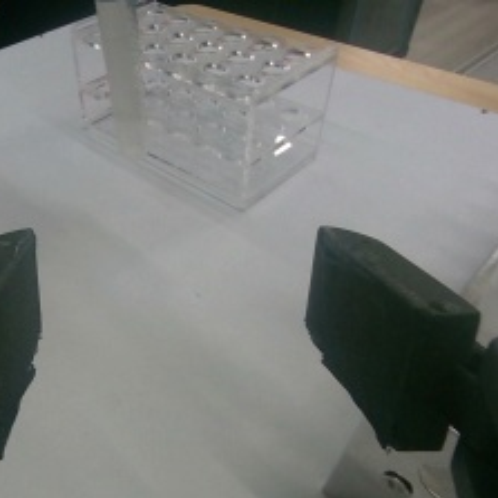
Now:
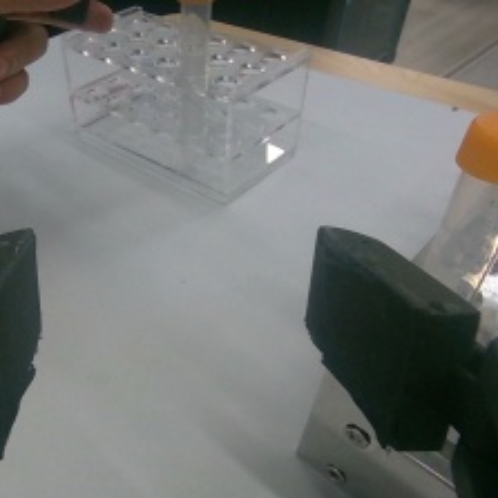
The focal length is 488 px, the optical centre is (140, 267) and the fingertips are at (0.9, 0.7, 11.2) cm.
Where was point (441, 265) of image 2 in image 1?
[496, 295]
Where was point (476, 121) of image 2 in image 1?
out of view
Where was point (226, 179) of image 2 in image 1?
[245, 184]
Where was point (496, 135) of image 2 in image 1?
out of view
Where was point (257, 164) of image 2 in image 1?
[277, 167]
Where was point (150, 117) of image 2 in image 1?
[164, 115]
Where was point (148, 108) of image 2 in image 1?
[162, 106]
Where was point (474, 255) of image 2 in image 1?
out of view
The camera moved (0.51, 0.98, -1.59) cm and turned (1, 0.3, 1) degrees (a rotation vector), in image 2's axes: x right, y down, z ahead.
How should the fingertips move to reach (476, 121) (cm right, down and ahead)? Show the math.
Same point in image 1: out of view, so can't triangulate
Depth ≈ 12.1 cm
Right of the camera ≈ 8.5 cm
Down from the camera ≈ -3.7 cm
Offset = (right, down, depth) - fingertips = (8.5, -3.7, 12.1) - (0.9, 0.7, 11.2) = (7.6, -4.4, 0.9) cm
Between the fingers? no
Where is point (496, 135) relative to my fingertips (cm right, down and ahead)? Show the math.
Same point in image 1: out of view, so can't triangulate
Depth ≈ 11.5 cm
Right of the camera = (x - centre x) × depth / focal length = (496 - 140) × 11.5 / 488 = 8.4 cm
Down from the camera = (y - centre y) × depth / focal length = (135 - 267) × 11.5 / 488 = -3.1 cm
Offset = (right, down, depth) - fingertips = (8.4, -3.1, 11.5) - (0.9, 0.7, 11.2) = (7.5, -3.8, 0.3) cm
Between the fingers? no
